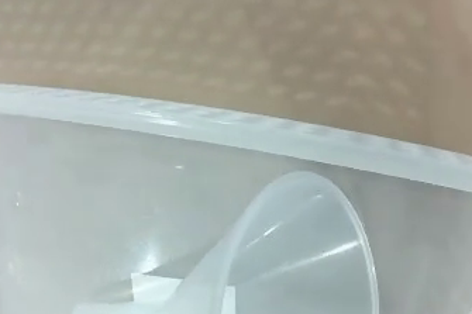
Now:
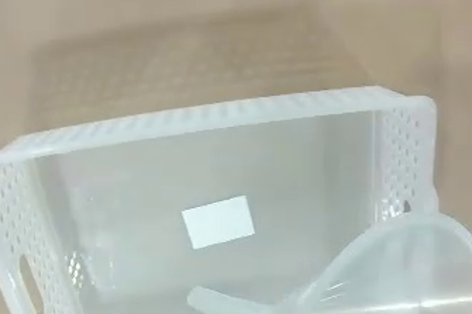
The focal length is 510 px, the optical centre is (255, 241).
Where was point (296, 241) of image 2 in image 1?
out of view
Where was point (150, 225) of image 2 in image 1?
[85, 274]
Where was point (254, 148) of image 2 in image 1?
[271, 211]
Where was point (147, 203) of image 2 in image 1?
[87, 239]
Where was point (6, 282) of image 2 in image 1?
out of view
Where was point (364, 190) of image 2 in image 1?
out of view
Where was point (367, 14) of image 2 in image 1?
out of view
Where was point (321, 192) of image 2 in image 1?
out of view
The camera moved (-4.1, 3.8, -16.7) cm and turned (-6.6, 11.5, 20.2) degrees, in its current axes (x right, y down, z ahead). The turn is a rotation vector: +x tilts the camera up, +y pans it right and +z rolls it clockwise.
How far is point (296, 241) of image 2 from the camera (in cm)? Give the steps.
In image 1: out of view, so can't triangulate
Depth by eye ≈ 41.1 cm
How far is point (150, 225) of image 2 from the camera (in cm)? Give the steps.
In image 1: (85, 274)
Lens distortion: too large to triangulate
Depth by eye ≈ 39.0 cm
